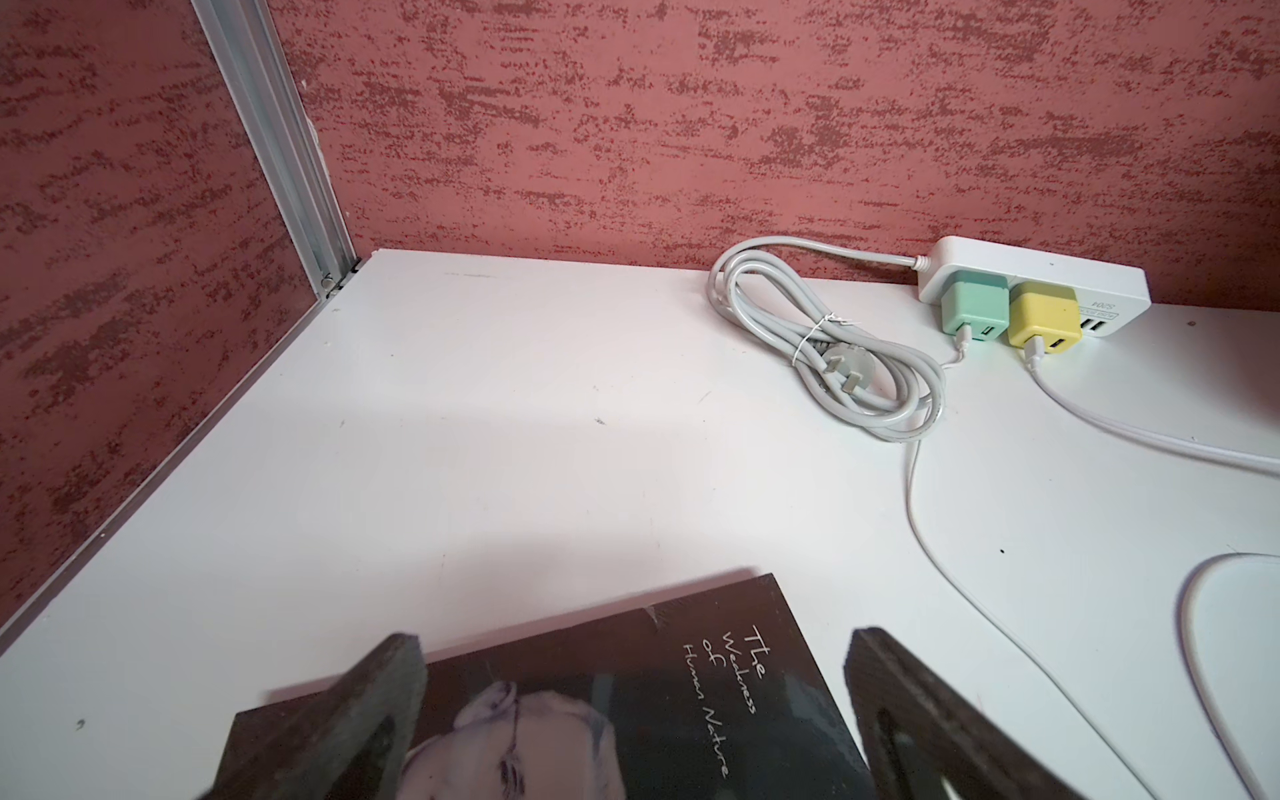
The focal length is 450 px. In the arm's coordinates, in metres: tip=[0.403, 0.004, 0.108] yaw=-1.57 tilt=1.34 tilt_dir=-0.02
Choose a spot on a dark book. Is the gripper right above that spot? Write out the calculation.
Dark book: pixel (664, 701)
Going straight down, the gripper lands at: (617, 765)
Error right in the image ≈ 0.017 m
Error up in the image ≈ 0.019 m
Image right, in the arm's axes = (cos(yaw), sin(yaw)) = (cos(-1.57), sin(-1.57)) = (0.001, -1.000)
Image up, in the arm's axes = (-sin(yaw), cos(yaw)) = (1.000, 0.001)
Move = error right × image right + error up × image up = 0.017 × (0.001, -1.000) + 0.019 × (1.000, 0.001) = (0.019, -0.017) m
Goal = tip + move = (0.403, 0.004) + (0.019, -0.017) = (0.422, -0.013) m
Distance to move = √(0.019² + (-0.017)²) = 0.025 m
Lined up (within 0.02 m)? 0.025 ≥ 0.02, so no
